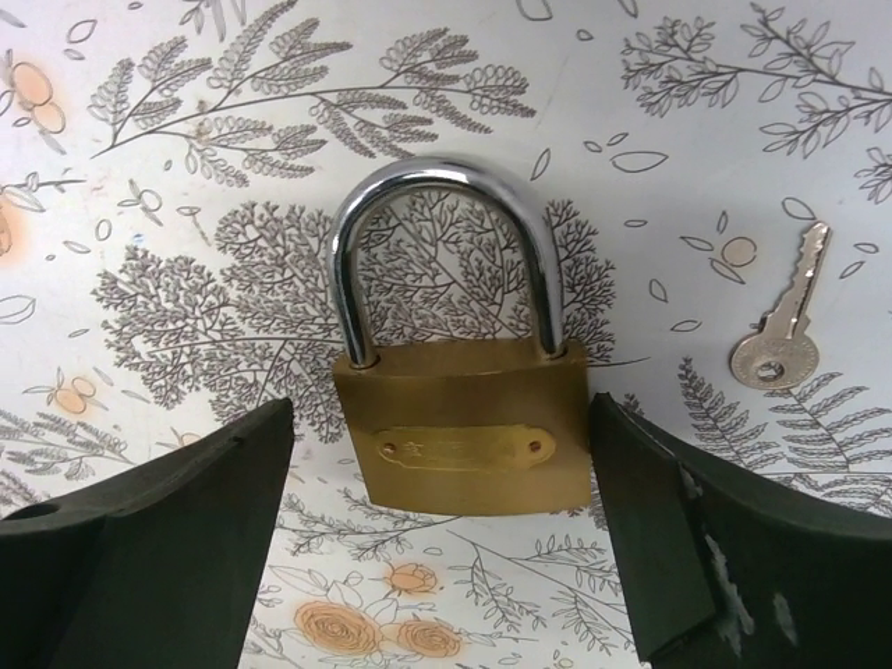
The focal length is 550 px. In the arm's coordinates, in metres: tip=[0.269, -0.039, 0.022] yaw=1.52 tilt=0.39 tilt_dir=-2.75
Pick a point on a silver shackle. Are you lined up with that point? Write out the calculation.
Silver shackle: pixel (420, 173)
Spot straight below the gripper: (441, 411)
Gap right in the picture ≈ -0.006 m
Gap up in the picture ≈ 0.062 m
Picture right, in the arm's axes = (cos(yaw), sin(yaw)) = (cos(1.52), sin(1.52)) = (0.051, 0.999)
Picture up, in the arm's axes = (-sin(yaw), cos(yaw)) = (-0.999, 0.051)
Move = gap right × picture right + gap up × picture up = -0.006 × (0.051, 0.999) + 0.062 × (-0.999, 0.051) = (-0.062, -0.003) m
Target = tip + move = (0.269, -0.039) + (-0.062, -0.003) = (0.207, -0.042) m
Distance to move = √((-0.062)² + (-0.003)²) = 0.062 m
Lined up (within 0.02 m)? 0.062 ≥ 0.02, so no
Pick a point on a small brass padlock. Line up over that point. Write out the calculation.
Small brass padlock: pixel (466, 428)
Spot straight below the gripper: (441, 411)
Gap right in the picture ≈ 0.008 m
Gap up in the picture ≈ -0.001 m
Picture right, in the arm's axes = (cos(yaw), sin(yaw)) = (cos(1.52), sin(1.52)) = (0.051, 0.999)
Picture up, in the arm's axes = (-sin(yaw), cos(yaw)) = (-0.999, 0.051)
Move = gap right × picture right + gap up × picture up = 0.008 × (0.051, 0.999) + (-0.001) × (-0.999, 0.051) = (0.001, 0.008) m
Target = tip + move = (0.269, -0.039) + (0.001, 0.008) = (0.270, -0.031) m
Distance to move = √(0.001² + 0.008²) = 0.008 m
Lined up to begin with (within 0.02 m)? 0.008 < 0.02, so yes
